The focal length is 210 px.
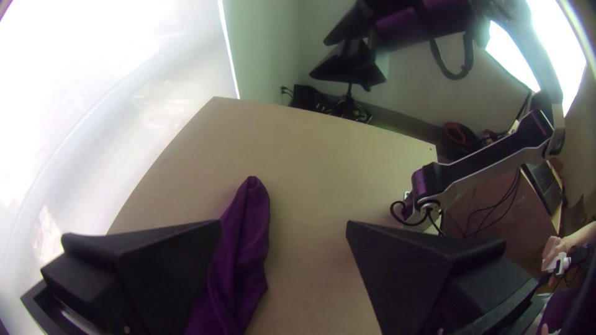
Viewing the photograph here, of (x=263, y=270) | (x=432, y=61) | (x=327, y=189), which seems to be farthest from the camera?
(x=432, y=61)

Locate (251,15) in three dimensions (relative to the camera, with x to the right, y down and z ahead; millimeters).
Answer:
(-166, -817, 891)

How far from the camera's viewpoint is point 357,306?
11.96 inches

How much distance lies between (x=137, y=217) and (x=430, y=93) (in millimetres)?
2114

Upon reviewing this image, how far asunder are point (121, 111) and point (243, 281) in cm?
57.6

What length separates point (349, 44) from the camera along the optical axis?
0.166m

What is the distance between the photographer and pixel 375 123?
6.135 feet

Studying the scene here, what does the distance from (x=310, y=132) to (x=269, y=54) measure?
0.944 meters

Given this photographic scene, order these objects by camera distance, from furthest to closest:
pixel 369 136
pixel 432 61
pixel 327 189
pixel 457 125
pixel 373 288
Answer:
pixel 457 125 > pixel 432 61 > pixel 369 136 > pixel 327 189 > pixel 373 288

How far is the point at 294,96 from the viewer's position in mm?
1851

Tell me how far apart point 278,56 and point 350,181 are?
1236 millimetres

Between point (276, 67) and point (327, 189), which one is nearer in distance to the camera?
point (327, 189)

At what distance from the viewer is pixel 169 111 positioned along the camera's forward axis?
2.226 ft

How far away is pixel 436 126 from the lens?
1697 mm

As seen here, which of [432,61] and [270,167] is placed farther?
[432,61]

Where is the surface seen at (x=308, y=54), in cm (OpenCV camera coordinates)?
(22.7, -102.9, 167.8)

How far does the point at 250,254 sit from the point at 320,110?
5.608 ft

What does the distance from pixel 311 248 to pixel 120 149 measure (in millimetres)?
608

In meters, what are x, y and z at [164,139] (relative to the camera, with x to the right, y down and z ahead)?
(-0.432, -0.119, 0.694)

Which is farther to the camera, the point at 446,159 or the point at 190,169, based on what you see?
the point at 446,159

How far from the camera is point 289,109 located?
2.065 ft

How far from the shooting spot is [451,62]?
118.2 centimetres

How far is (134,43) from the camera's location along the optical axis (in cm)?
43.7
